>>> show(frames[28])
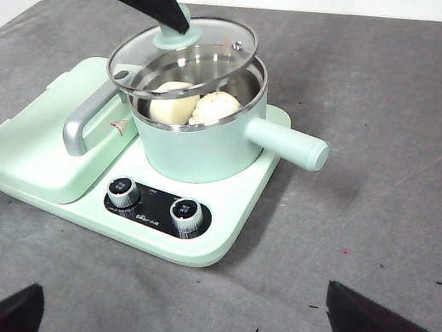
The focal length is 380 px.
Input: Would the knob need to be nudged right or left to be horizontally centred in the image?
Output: right
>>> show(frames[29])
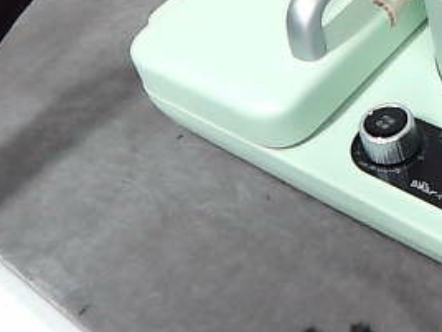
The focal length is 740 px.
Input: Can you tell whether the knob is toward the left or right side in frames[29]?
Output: right
